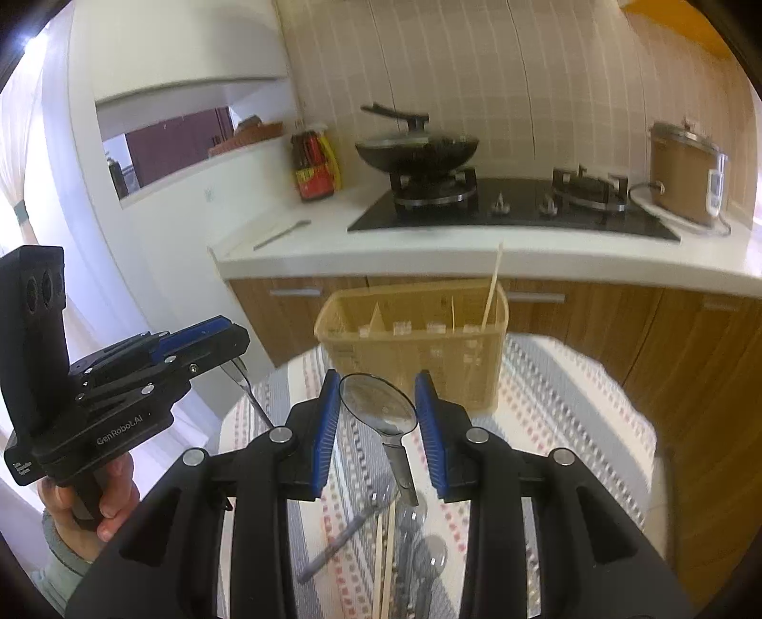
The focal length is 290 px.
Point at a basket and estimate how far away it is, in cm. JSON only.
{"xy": [429, 321], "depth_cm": 33.3}
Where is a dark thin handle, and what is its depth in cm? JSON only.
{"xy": [416, 121], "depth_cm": 60.2}
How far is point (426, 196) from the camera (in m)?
0.656
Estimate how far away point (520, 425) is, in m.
0.296
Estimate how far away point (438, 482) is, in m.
0.069
